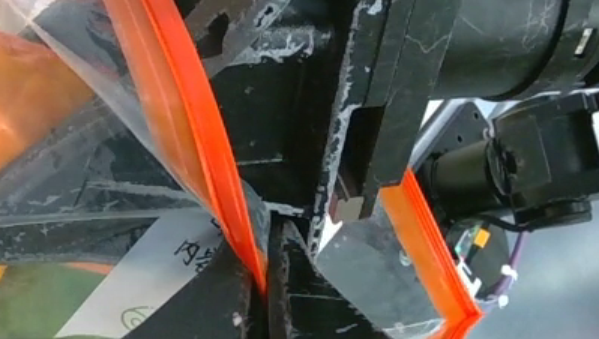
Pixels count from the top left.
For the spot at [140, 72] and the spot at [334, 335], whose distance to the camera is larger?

The farther one is the spot at [140, 72].

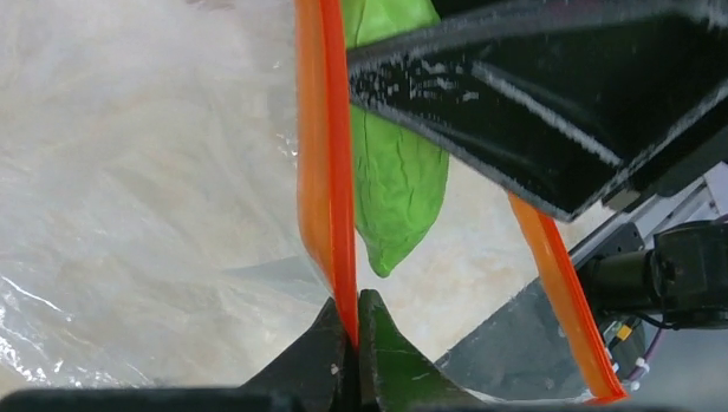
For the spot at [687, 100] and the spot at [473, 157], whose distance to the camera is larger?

The farther one is the spot at [473, 157].

